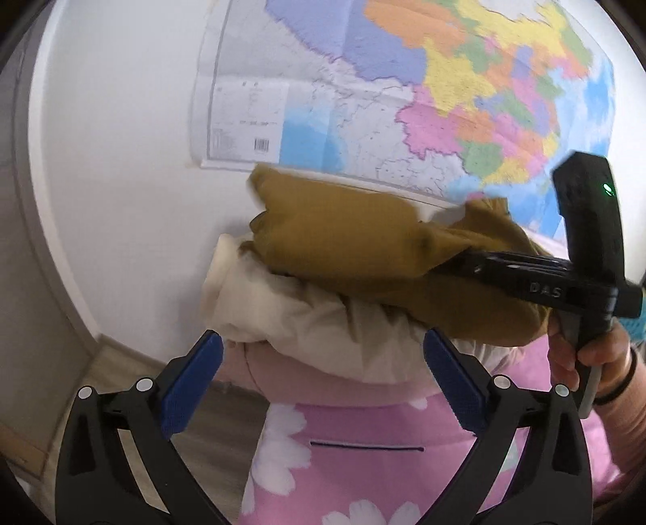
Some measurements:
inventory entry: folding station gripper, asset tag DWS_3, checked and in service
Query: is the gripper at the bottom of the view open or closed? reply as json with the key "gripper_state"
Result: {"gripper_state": "open"}
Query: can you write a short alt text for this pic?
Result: a hand-held black gripper reaches into a stack of folded cloth on a pink floral surface, with a colourful map on the wall behind.
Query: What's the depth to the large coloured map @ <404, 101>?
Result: Approximately 298 millimeters.
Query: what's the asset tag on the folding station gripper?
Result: the asset tag is DWS_3.
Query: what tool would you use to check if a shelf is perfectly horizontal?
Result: a spirit level
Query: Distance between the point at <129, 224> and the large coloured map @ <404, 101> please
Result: Approximately 600 millimeters.
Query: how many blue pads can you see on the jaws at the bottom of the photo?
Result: there are two blue pads.
